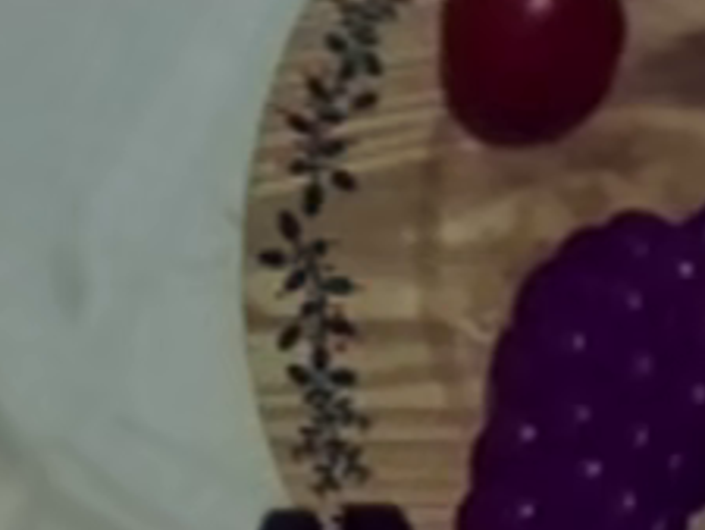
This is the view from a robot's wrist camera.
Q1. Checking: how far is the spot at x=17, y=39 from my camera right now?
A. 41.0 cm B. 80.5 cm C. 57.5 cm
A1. A

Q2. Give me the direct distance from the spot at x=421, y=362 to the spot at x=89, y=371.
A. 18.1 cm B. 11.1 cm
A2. B

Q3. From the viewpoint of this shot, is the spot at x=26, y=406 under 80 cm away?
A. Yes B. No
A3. A

